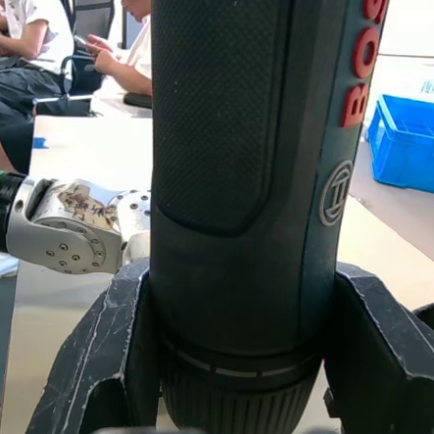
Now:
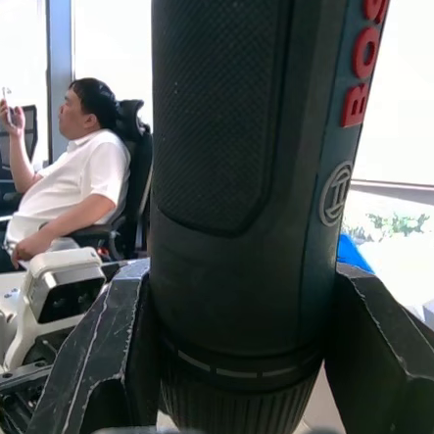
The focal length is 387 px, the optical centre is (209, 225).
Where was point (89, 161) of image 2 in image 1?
hidden
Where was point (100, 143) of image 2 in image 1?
hidden
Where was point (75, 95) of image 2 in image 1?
out of view
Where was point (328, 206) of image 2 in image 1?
on the gripper
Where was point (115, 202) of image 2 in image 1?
hidden
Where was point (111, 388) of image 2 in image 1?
on the gripper
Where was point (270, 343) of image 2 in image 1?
on the gripper
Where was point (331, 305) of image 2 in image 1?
on the gripper
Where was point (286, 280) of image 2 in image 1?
on the gripper
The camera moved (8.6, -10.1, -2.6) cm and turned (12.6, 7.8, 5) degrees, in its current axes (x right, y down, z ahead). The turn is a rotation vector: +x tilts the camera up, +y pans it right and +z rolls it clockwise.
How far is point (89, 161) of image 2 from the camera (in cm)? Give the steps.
Same point in image 1: hidden, so can't triangulate
Depth ≈ 125.9 cm
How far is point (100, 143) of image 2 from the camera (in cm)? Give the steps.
Same point in image 1: hidden, so can't triangulate
Depth ≈ 127.4 cm
